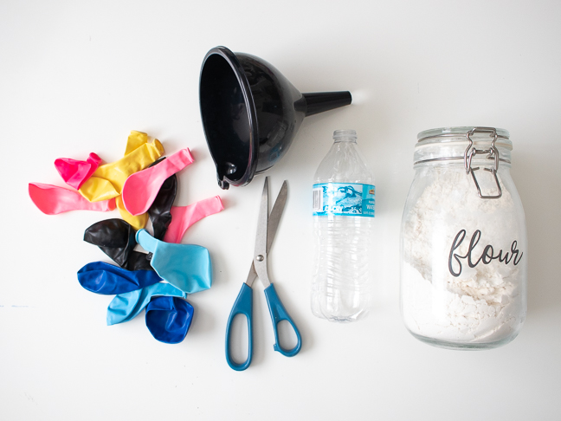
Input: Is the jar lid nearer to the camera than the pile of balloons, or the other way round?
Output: The jar lid
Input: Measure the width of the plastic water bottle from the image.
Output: 0.064 m
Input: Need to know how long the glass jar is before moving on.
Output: 0.202 m
